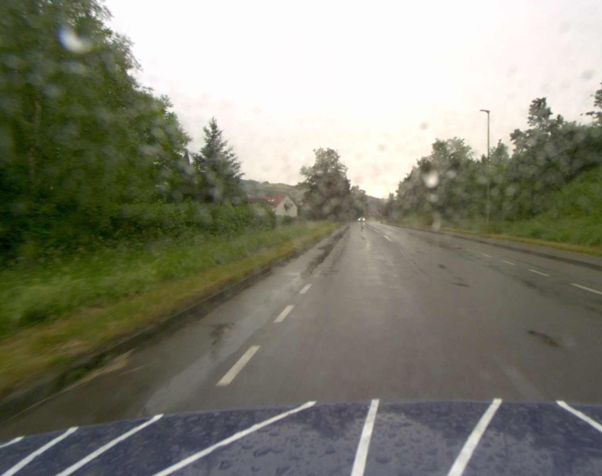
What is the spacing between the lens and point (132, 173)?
11475mm

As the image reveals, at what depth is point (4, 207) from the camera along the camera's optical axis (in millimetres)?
9288

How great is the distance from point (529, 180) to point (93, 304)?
23696 millimetres

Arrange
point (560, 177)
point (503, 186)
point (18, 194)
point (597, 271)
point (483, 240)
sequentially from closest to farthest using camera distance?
point (597, 271)
point (18, 194)
point (483, 240)
point (560, 177)
point (503, 186)

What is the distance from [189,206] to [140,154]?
592cm

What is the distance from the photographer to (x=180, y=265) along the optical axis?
8.72m

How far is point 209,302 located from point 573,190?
20.7 meters

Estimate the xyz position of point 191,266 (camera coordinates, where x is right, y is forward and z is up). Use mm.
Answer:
(-2209, 8462, -592)

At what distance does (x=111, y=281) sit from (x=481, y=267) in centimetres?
923

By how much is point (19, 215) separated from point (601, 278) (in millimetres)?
13444

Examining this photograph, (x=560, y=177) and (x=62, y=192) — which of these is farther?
(x=560, y=177)

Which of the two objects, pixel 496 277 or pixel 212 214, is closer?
pixel 496 277

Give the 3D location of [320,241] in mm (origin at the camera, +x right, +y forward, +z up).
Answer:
(1381, 22031, -184)

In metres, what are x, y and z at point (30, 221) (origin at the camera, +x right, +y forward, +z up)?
(-6.11, 10.01, 0.43)

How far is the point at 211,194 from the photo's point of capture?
18.5 metres

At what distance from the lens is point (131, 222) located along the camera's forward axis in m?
13.1

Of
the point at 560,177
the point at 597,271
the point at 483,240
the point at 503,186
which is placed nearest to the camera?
the point at 597,271

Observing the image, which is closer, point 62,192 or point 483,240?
point 62,192

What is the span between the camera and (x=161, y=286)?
7.77 m

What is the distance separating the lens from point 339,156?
73.0 m

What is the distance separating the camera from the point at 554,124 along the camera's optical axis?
20.9m

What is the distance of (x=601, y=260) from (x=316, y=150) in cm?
6603

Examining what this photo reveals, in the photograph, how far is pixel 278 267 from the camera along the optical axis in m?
11.9
